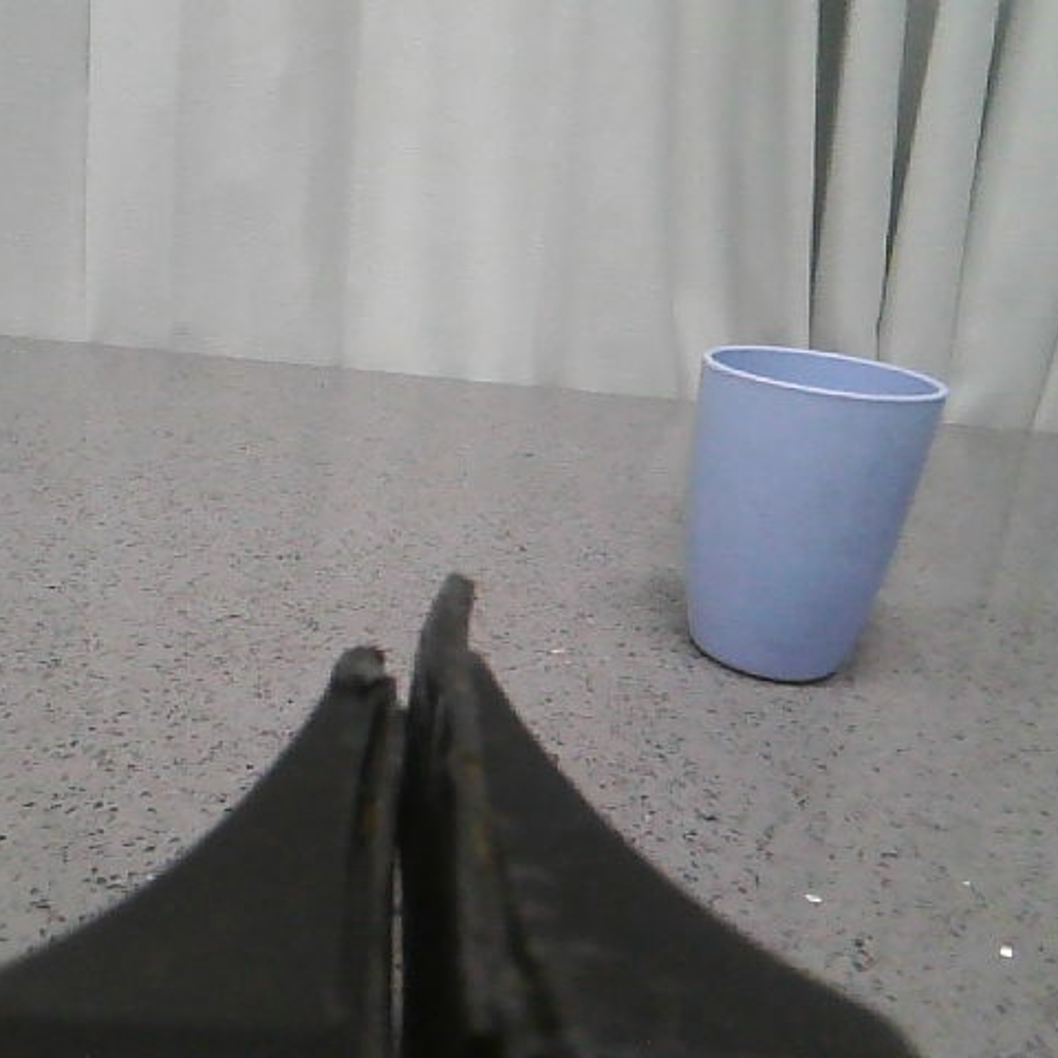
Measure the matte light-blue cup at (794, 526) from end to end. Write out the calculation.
Real span ~ 12.2 cm
Edges: (765, 677), (829, 353)
Span in pixels = sqrt((829 - 765)**2 + (677 - 353)**2) = 330 px
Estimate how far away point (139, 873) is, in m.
0.252
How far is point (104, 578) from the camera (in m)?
0.405
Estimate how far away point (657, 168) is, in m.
0.744
